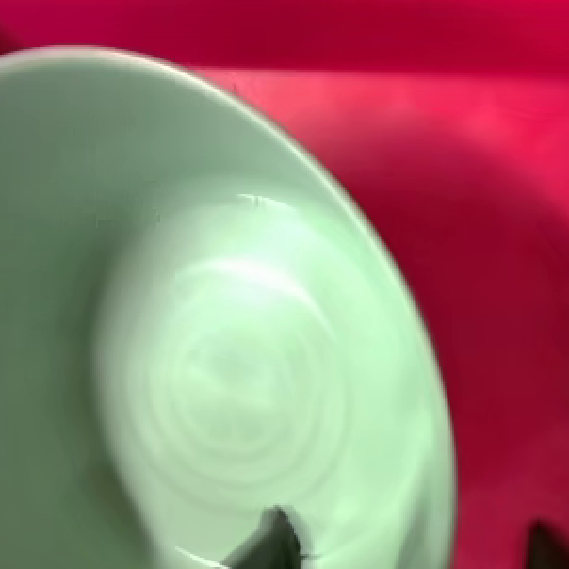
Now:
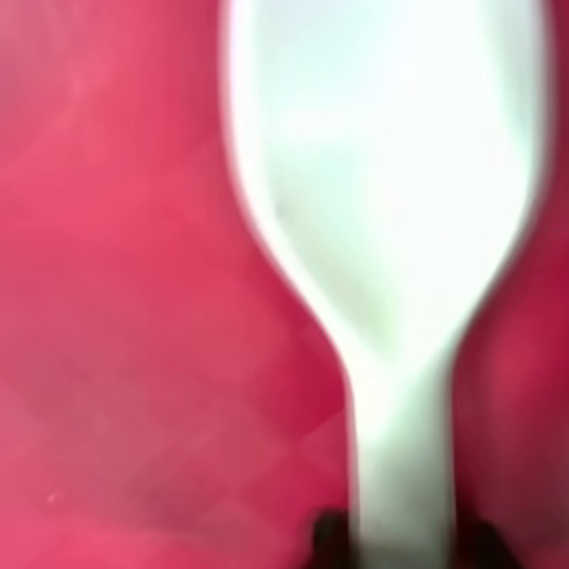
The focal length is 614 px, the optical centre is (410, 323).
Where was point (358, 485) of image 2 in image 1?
out of view
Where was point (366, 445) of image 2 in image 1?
out of view
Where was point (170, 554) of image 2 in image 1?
out of view
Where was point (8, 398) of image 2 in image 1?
out of view
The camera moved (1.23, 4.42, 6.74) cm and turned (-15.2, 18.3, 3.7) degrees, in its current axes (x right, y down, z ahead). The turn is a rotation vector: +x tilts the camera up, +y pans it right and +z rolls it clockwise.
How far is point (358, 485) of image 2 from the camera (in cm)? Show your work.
Same point in image 1: out of view, so can't triangulate
Depth ≈ 8.7 cm
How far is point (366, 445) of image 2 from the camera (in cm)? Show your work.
Same point in image 1: out of view, so can't triangulate
Depth ≈ 8.6 cm
